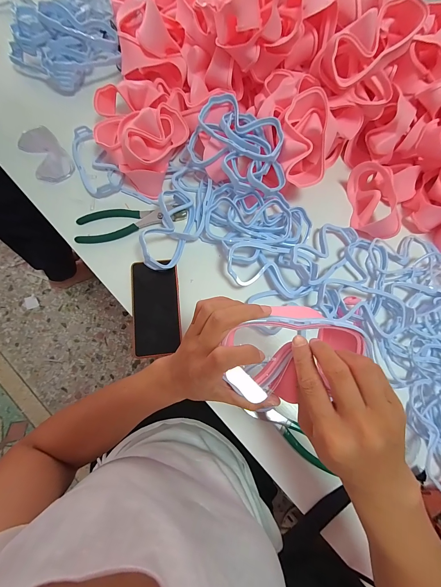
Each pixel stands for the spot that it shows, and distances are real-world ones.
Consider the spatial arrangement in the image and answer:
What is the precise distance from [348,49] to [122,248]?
0.515m

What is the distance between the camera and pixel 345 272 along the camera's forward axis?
0.479 meters

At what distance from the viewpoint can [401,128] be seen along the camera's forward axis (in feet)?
1.511

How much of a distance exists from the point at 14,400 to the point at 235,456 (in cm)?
112.9

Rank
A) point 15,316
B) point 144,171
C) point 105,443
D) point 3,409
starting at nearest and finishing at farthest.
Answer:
point 105,443
point 144,171
point 3,409
point 15,316

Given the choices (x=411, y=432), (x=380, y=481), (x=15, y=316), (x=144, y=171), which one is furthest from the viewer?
(x=15, y=316)

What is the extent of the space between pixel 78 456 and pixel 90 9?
3.082ft

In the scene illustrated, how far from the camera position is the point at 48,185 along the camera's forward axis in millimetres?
506

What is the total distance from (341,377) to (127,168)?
1.627 feet

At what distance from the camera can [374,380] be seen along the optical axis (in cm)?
18.3

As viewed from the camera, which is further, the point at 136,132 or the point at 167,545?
the point at 136,132

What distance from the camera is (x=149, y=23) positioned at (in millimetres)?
457

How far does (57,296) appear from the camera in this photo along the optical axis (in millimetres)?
1240

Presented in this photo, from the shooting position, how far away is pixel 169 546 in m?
0.205

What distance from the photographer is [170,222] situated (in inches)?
17.79

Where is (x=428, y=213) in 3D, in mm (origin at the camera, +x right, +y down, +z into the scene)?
(392, -150, 488)

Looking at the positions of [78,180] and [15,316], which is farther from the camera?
[15,316]

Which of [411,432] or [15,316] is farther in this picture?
[15,316]

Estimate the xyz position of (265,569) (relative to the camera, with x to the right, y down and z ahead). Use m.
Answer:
(0.040, 0.246, 0.231)

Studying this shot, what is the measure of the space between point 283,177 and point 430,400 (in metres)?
0.442

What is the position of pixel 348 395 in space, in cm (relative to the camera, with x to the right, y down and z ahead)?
(8.9, 7.1, 18.0)

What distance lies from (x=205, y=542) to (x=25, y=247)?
3.826 ft

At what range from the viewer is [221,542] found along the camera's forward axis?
0.751 feet
